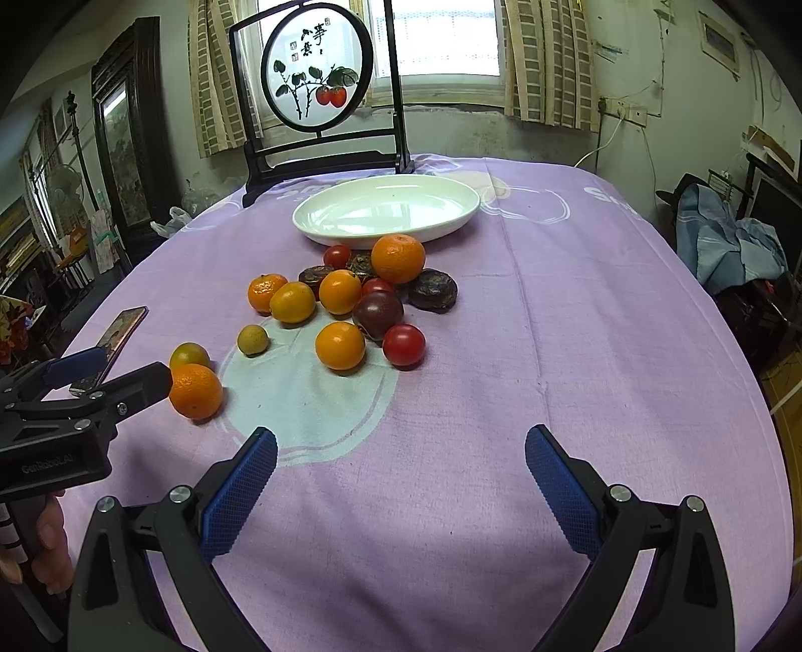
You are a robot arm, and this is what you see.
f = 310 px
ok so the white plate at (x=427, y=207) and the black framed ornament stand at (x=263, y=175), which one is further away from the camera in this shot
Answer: the black framed ornament stand
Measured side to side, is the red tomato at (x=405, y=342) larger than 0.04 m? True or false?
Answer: false
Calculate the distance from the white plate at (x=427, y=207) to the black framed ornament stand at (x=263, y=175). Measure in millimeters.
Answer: 438 mm
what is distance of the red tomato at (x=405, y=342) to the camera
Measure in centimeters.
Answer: 21.1 cm
